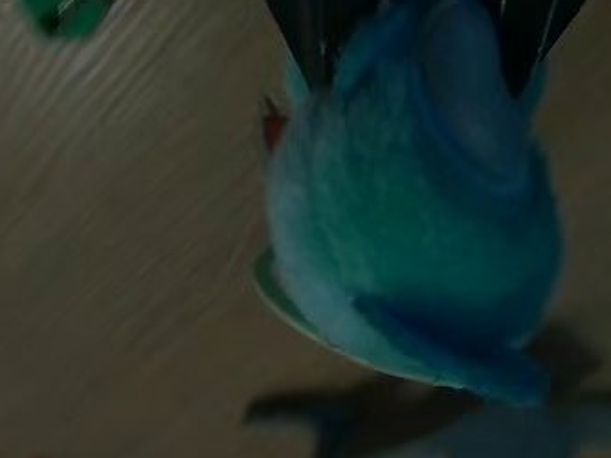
Width of the fob greater than 1 cm? True or false? -> true
